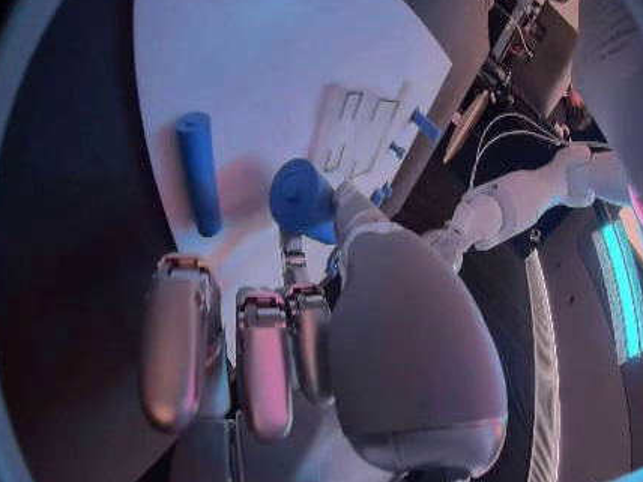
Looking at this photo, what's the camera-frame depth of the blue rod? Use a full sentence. Relative to the camera, the blue rod sits at a depth of 2.6 in.
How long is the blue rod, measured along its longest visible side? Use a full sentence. Taking its longest dimension, the blue rod measures about 1.9 in.
